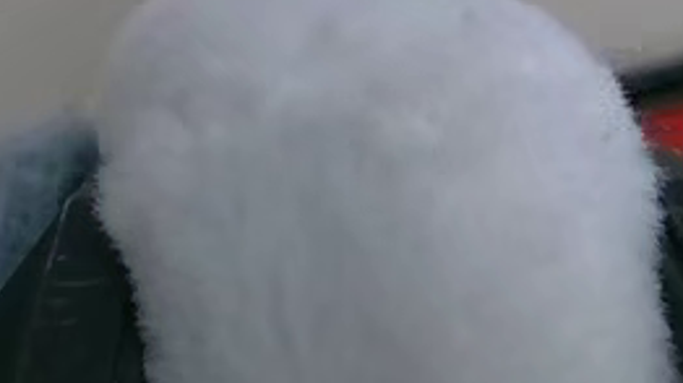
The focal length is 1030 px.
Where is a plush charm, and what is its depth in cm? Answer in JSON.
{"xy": [379, 204], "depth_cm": 6.8}
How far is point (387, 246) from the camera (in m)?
0.067
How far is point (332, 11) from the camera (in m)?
0.079
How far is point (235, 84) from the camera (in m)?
0.073
